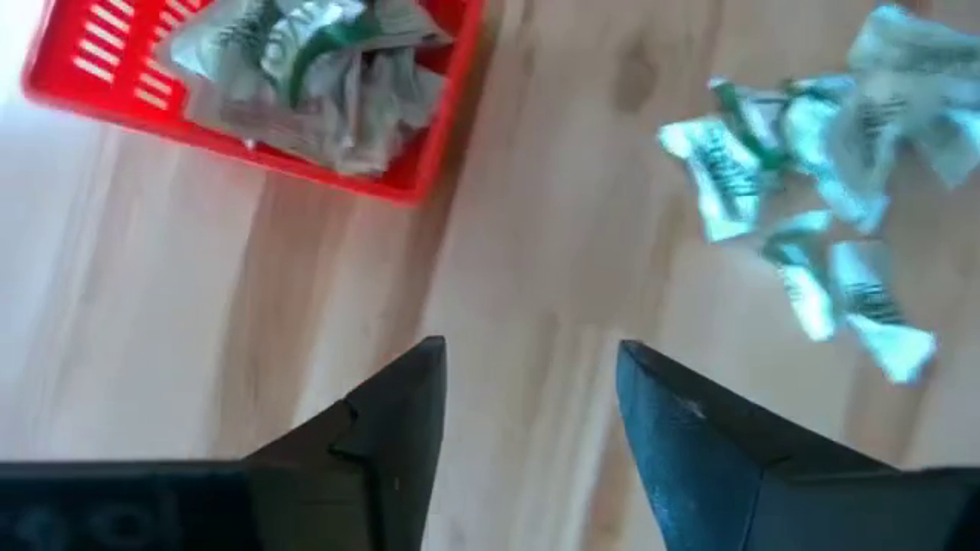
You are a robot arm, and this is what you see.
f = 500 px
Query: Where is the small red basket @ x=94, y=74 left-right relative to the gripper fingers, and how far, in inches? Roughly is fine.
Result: 7 in left
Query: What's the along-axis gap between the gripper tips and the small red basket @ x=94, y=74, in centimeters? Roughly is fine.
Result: about 11 cm
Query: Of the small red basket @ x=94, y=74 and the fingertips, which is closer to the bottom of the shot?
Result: the fingertips
